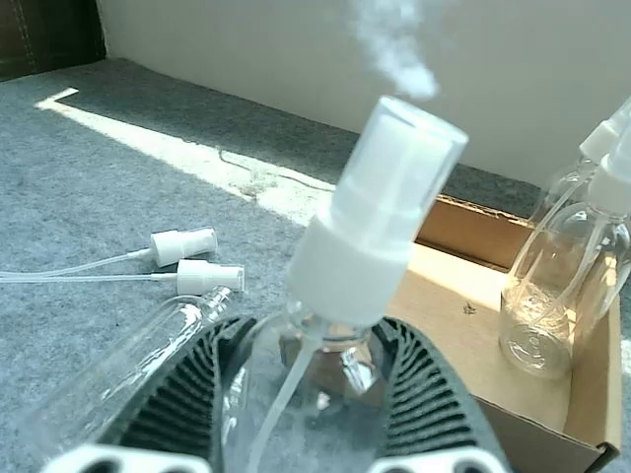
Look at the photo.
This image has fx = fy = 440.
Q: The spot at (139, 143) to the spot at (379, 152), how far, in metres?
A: 0.434 metres
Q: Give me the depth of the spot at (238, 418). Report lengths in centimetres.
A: 8.9 centimetres
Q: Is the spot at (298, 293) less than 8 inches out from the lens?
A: Yes
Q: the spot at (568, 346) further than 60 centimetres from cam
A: No
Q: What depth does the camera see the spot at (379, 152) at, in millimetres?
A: 78 millimetres
